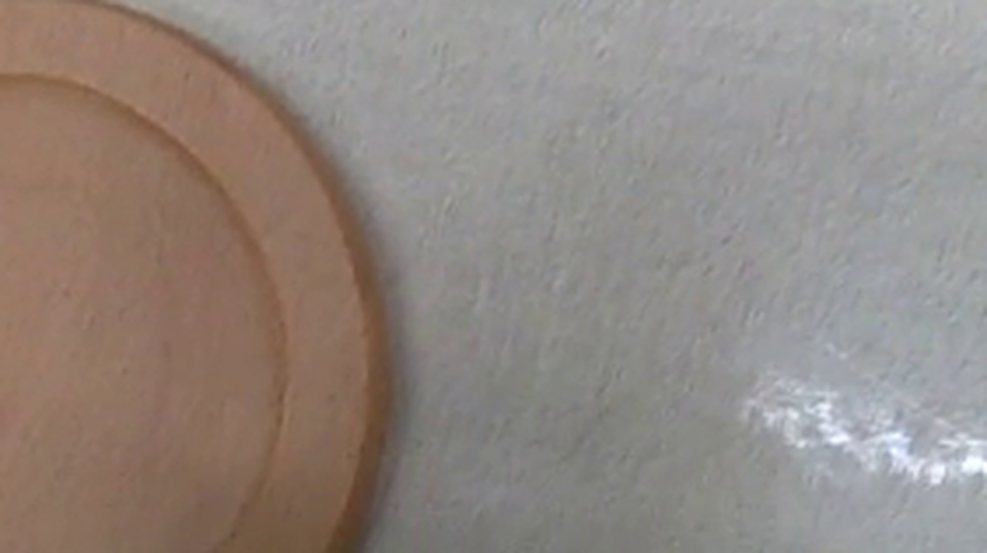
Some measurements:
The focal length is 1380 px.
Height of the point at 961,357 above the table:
0 mm
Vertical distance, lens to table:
161 mm
